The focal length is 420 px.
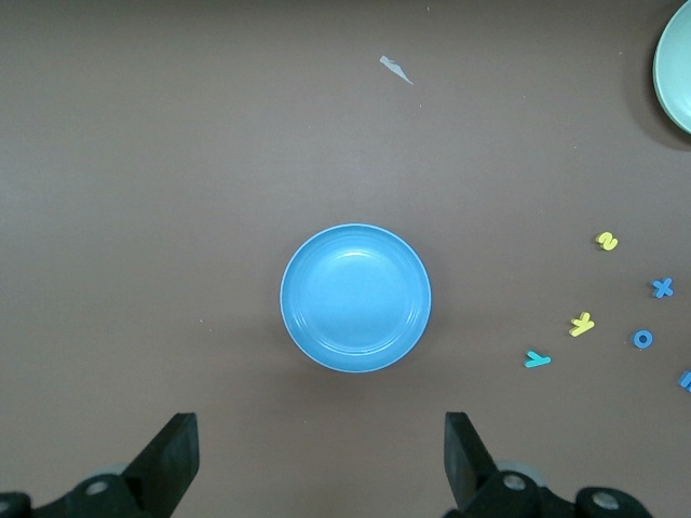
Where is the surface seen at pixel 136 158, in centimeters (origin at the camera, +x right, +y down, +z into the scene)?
(-28.8, -14.3, 56.4)

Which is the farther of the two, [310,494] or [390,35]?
[310,494]

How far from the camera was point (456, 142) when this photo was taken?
1.820 ft

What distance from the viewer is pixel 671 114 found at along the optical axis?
20.71 inches

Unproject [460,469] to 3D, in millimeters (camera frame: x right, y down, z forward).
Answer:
(34, 63, 128)

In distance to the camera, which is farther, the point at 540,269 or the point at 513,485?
the point at 540,269

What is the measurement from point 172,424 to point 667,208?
0.65 m

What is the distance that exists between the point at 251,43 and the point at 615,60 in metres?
0.48

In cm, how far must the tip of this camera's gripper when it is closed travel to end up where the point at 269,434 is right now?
47.1

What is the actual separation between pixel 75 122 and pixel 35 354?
0.33 meters

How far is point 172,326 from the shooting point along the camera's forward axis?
0.58m

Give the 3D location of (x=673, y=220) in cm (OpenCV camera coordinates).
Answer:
(43.6, -5.8, 55.7)

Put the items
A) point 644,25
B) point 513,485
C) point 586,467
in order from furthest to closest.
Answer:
point 586,467 → point 644,25 → point 513,485

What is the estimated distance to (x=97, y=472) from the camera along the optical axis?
0.60m

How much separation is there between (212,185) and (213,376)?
26.4cm

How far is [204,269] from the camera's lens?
1.880 feet

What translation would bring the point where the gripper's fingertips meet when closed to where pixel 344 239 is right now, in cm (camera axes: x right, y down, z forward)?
(0.5, -9.5, 39.2)

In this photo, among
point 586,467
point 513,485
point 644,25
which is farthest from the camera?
point 586,467

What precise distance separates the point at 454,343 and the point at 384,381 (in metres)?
0.11

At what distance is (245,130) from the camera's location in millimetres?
558

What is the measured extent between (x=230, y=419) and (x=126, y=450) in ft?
0.52

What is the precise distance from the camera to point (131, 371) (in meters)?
0.58

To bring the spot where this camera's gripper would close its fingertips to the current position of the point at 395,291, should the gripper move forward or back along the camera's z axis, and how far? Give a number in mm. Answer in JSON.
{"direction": "forward", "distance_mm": 398}

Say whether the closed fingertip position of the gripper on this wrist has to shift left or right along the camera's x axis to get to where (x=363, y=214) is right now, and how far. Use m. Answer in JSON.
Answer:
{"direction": "right", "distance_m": 0.030}

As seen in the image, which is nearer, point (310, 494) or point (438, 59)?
point (438, 59)

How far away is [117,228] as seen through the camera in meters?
0.57

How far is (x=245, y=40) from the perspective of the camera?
549 millimetres
